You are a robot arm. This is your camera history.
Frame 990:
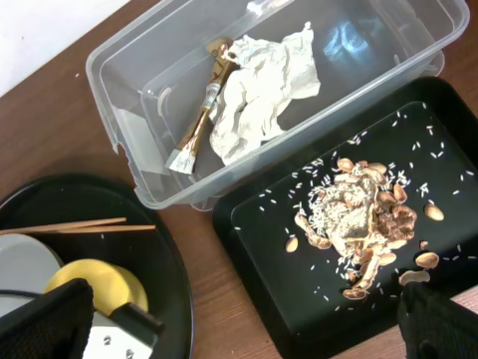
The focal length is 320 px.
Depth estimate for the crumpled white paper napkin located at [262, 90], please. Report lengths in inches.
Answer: Looks like 13.8 inches.
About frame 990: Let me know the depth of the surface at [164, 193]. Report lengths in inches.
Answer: It's about 12.9 inches away.
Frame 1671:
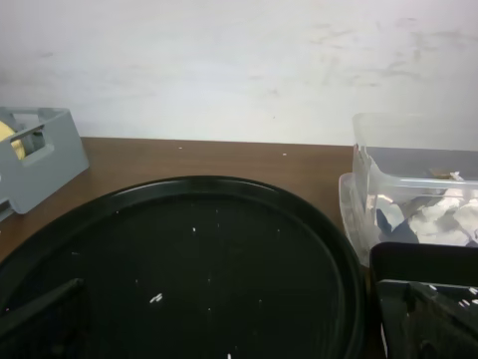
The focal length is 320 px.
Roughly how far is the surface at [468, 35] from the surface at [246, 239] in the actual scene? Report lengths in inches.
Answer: Estimated: 17.9 inches.
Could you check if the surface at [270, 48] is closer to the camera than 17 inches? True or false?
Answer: false
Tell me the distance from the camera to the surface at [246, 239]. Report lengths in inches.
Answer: Somewhere near 14.8 inches.
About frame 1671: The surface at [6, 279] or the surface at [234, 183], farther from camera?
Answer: The surface at [234, 183] sits farther back.
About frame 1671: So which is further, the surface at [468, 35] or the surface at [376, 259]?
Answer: That would be the surface at [468, 35].
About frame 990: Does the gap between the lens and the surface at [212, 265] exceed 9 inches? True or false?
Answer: true
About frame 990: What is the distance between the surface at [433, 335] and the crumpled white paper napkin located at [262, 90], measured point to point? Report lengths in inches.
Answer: Approximately 12.1 inches.
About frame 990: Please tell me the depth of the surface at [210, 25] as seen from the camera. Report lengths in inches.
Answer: It's about 15.2 inches away.
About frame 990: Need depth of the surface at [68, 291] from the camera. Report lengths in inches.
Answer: 3.3 inches from the camera.
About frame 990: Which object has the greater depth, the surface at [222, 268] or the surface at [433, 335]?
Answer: That would be the surface at [222, 268].
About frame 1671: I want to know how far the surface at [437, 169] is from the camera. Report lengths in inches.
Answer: The surface at [437, 169] sits about 17.9 inches away.
